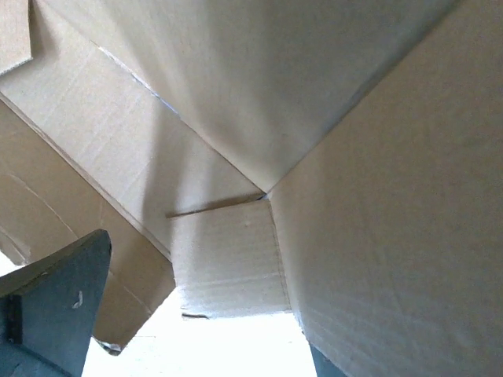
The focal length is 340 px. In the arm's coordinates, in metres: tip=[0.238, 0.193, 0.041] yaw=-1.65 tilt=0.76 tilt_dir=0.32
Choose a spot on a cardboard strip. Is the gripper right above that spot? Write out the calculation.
Cardboard strip: pixel (224, 250)
Spot straight below the gripper: (217, 219)
Error right in the picture ≈ 0.005 m
Error up in the picture ≈ -0.015 m
Picture right, in the arm's axes = (cos(yaw), sin(yaw)) = (cos(-1.65), sin(-1.65)) = (-0.079, -0.997)
Picture up, in the arm's axes = (-sin(yaw), cos(yaw)) = (0.997, -0.079)
Move = error right · picture right + error up · picture up = 0.005 · (-0.079, -0.997) + (-0.015) · (0.997, -0.079) = (-0.015, -0.004) m
Target = tip + move = (0.238, 0.193) + (-0.015, -0.004) = (0.223, 0.189) m
Distance to move = √((-0.015)² + (-0.004)²) = 0.016 m
Lined up (within 0.02 m)? 0.016 < 0.02, so yes
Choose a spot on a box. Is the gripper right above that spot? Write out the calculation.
Box: pixel (280, 208)
Spot straight below the gripper: (217, 219)
Error right in the picture ≈ 0.031 m
Error up in the picture ≈ 0.010 m
Picture right, in the arm's axes = (cos(yaw), sin(yaw)) = (cos(-1.65), sin(-1.65)) = (-0.079, -0.997)
Picture up, in the arm's axes = (-sin(yaw), cos(yaw)) = (0.997, -0.079)
Move = error right · picture right + error up · picture up = 0.031 · (-0.079, -0.997) + 0.010 · (0.997, -0.079) = (0.008, -0.032) m
Target = tip + move = (0.238, 0.193) + (0.008, -0.032) = (0.246, 0.161) m
Distance to move = √(0.008² + (-0.032)²) = 0.033 m
Lined up (within 0.02 m)? 0.033 ≥ 0.02, so no
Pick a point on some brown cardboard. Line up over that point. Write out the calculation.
Brown cardboard: pixel (13, 184)
Spot straight below the gripper: (217, 219)
Error right in the picture ≈ -0.096 m
Error up in the picture ≈ 0.018 m
Picture right, in the arm's axes = (cos(yaw), sin(yaw)) = (cos(-1.65), sin(-1.65)) = (-0.079, -0.997)
Picture up, in the arm's axes = (-sin(yaw), cos(yaw)) = (0.997, -0.079)
Move = error right · picture right + error up · picture up = -0.096 · (-0.079, -0.997) + 0.018 · (0.997, -0.079) = (0.026, 0.094) m
Target = tip + move = (0.238, 0.193) + (0.026, 0.094) = (0.264, 0.287) m
Distance to move = √(0.026² + 0.094²) = 0.098 m
Already lined up (within 0.02 m)? 0.098 ≥ 0.02, so no
